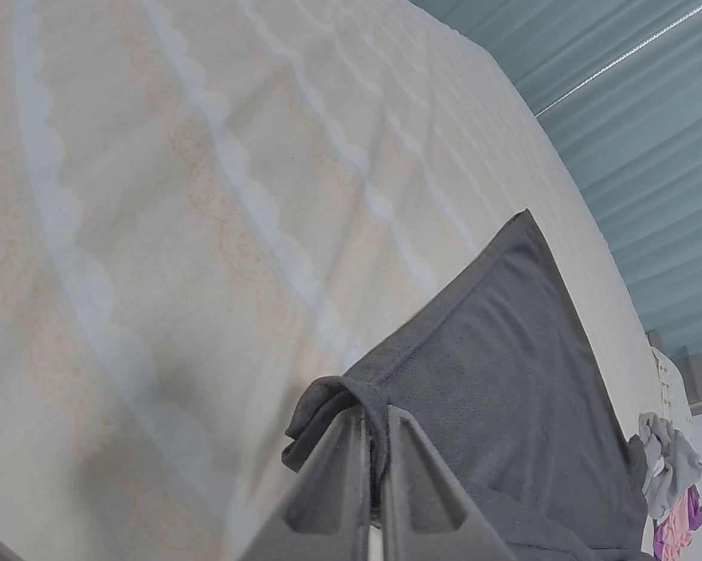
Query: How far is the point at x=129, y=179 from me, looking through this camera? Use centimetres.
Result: 10.2 centimetres
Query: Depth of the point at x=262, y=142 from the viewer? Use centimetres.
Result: 14.8 centimetres
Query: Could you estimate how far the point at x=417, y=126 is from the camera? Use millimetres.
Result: 258 millimetres
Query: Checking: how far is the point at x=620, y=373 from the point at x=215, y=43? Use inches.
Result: 29.6 inches
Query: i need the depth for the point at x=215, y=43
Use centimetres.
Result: 14.8 centimetres
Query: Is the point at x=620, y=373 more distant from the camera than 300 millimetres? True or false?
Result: true
